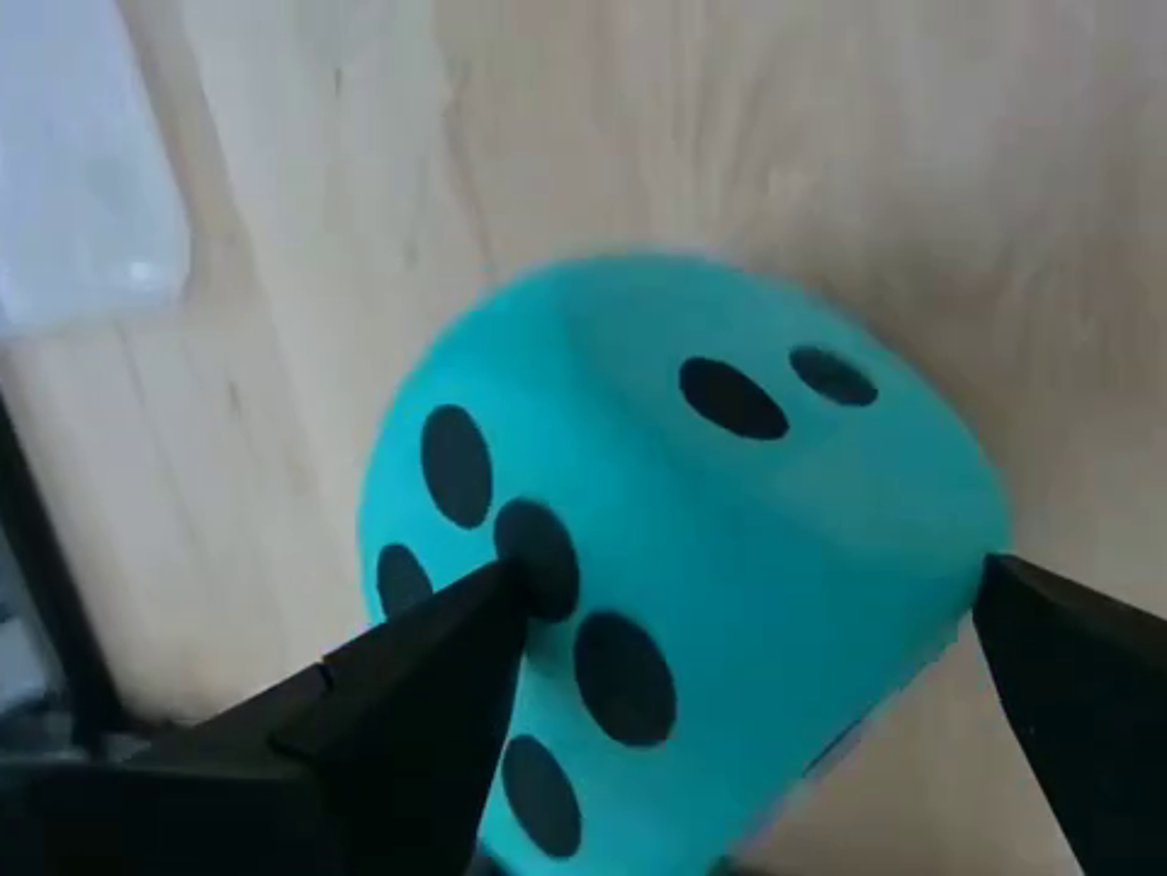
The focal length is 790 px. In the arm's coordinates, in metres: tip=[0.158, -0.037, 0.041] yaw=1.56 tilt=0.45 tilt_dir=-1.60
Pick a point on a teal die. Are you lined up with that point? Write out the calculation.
Teal die: pixel (667, 585)
Going straight down, the gripper lands at: (745, 583)
Offset right in the image ~ 0.000 m
Offset up in the image ~ 0.012 m
Image right, in the arm's axes = (cos(yaw), sin(yaw)) = (cos(1.56), sin(1.56)) = (0.011, 1.000)
Image up, in the arm's axes = (-sin(yaw), cos(yaw)) = (-1.000, 0.011)
Move = offset right * image right + offset up * image up = 0.000 * (0.011, 1.000) + 0.012 * (-1.000, 0.011) = (-0.012, 0.000) m
Goal = tip + move = (0.158, -0.037) + (-0.012, 0.000) = (0.146, -0.037) m
Length of the move = sqrt((-0.012)**2 + 0.000**2) = 0.012 m
Lined up (within 0.02 m)? 0.012 < 0.02, so yes
